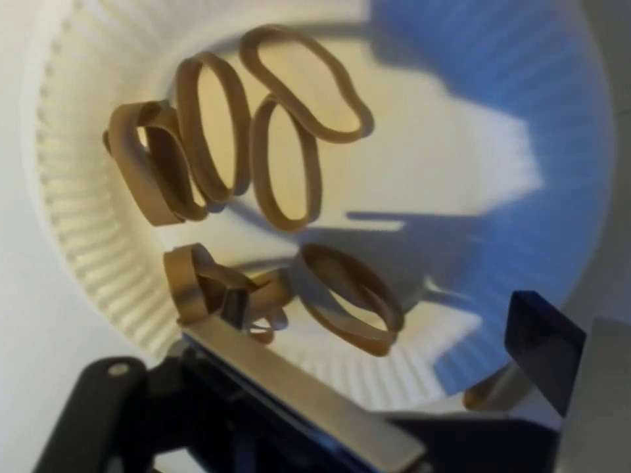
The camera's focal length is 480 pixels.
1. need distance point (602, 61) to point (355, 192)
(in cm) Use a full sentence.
The actual distance between point (602, 61) and point (355, 192) is close to 9.5 cm.
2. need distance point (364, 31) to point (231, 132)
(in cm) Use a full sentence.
The actual distance between point (364, 31) and point (231, 132) is close to 6.2 cm.
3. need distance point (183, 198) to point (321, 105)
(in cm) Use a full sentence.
The actual distance between point (183, 198) and point (321, 105) is close to 6.6 cm.
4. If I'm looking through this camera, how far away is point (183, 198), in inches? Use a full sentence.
The z-distance from the camera to point (183, 198) is 7.6 in.
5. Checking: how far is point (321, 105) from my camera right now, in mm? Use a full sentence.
From where the picture was taken, point (321, 105) is about 183 mm away.
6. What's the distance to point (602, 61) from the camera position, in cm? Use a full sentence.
Looking through the camera, point (602, 61) is about 16.9 cm away.
